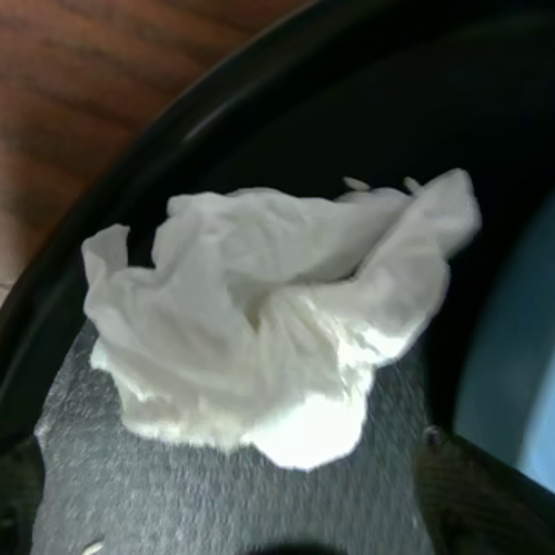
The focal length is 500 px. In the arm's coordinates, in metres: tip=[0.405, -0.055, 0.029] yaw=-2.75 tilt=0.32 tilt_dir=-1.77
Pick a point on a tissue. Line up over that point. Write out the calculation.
Tissue: pixel (285, 298)
Where the gripper would land: (223, 449)
Offset right in the picture ≈ 0.012 m
Offset up in the picture ≈ 0.030 m
Picture right, in the arm's axes = (cos(yaw), sin(yaw)) = (cos(-2.75), sin(-2.75)) = (-0.924, -0.382)
Picture up, in the arm's axes = (-sin(yaw), cos(yaw)) = (0.382, -0.924)
Move = offset right × picture right + offset up × picture up = 0.012 × (-0.924, -0.382) + 0.030 × (0.382, -0.924) = (0.000, -0.032) m
Goal = tip + move = (0.405, -0.055) + (0.000, -0.032) = (0.405, -0.087) m
Distance to move = √(0.000² + (-0.032)²) = 0.032 m
Lined up before the move (within 0.02 m)? 0.032 ≥ 0.02, so no
